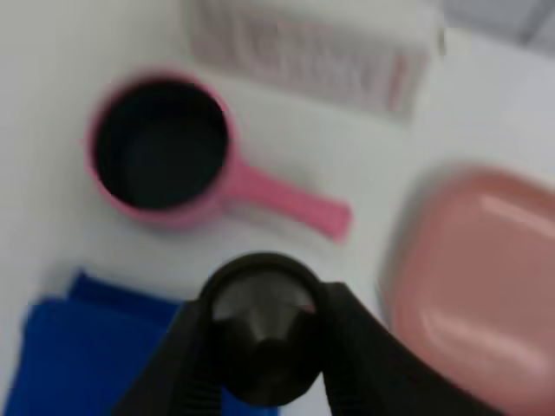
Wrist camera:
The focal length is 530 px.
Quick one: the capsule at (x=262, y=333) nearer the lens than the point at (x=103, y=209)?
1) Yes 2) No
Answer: 1)
